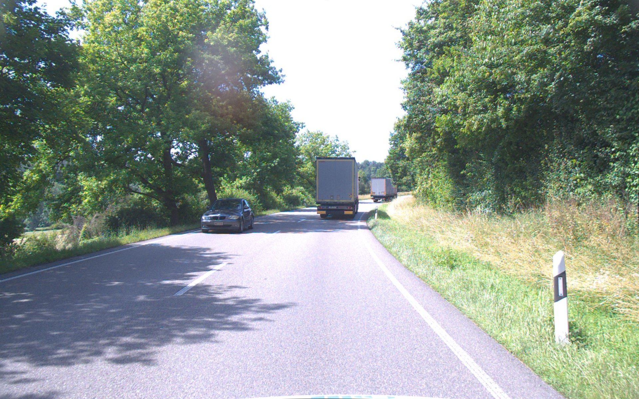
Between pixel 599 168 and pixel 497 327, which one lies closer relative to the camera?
pixel 497 327

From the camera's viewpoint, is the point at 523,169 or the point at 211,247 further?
the point at 523,169

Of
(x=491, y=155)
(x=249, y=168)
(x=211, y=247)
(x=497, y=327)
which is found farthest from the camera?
(x=249, y=168)

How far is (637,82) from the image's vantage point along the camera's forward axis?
35.0 feet

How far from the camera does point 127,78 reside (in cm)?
2719

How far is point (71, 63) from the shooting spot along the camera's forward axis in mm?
14366

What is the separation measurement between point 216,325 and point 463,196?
22547 mm

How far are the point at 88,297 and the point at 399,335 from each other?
16.2 ft

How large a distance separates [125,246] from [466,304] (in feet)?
39.9

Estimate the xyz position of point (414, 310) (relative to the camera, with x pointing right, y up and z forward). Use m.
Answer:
(1.24, -1.50, 7.44)

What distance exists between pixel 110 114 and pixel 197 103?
5110mm

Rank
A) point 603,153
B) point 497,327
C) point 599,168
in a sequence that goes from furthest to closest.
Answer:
1. point 599,168
2. point 603,153
3. point 497,327

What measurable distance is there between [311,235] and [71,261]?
10470 mm

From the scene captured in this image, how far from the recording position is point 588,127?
43.9ft

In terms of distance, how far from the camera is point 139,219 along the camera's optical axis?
84.0 feet

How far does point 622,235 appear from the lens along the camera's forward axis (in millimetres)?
9725

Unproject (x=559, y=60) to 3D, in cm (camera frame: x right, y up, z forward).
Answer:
(557, 307, 1276)

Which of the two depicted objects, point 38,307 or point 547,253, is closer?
point 38,307

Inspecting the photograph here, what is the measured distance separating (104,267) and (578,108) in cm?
1264

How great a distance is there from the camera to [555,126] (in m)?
15.3

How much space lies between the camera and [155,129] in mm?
24907

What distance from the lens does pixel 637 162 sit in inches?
451

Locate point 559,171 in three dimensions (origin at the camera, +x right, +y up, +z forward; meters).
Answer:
(6.80, 0.69, 15.57)
